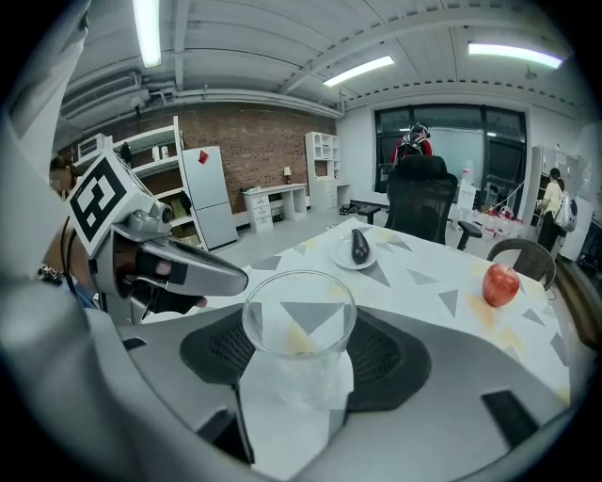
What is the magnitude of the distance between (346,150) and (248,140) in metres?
2.593

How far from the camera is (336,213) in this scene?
10.574 ft

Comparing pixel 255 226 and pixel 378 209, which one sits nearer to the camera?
pixel 378 209

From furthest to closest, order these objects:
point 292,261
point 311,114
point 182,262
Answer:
1. point 311,114
2. point 292,261
3. point 182,262

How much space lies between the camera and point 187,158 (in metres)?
1.472

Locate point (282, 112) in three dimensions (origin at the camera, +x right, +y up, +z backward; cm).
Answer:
(-46.1, 277.3, -260.4)

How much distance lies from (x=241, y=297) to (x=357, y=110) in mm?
4603

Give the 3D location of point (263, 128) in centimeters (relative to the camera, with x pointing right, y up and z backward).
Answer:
(-81.6, 222.8, -250.0)

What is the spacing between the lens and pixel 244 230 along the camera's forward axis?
2728 mm

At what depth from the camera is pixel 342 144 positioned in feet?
11.667

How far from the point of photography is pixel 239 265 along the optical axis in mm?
1658

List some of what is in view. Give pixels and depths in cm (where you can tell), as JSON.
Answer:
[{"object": "red apple", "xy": [502, 282]}, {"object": "dark aubergine", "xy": [361, 245], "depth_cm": 31.4}, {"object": "white plate", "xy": [342, 257], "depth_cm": 34.0}]

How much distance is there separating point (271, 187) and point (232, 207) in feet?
2.804

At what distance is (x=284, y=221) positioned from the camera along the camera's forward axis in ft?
9.729

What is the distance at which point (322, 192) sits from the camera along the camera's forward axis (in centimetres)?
324.3

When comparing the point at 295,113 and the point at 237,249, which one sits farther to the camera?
the point at 295,113

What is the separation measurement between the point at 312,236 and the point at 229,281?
6.878ft

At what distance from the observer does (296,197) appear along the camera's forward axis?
2.991 m
